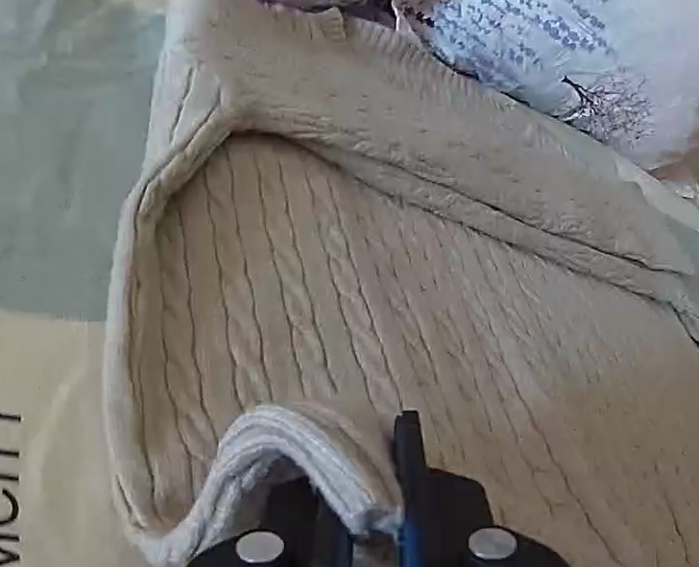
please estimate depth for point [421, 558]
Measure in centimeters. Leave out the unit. 7.8
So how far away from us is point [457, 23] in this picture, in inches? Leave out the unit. 18.5
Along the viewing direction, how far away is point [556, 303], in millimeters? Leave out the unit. 333
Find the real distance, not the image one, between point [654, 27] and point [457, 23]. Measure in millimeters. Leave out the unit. 193
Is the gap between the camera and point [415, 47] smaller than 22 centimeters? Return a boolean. False
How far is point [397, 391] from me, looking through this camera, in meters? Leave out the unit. 0.219
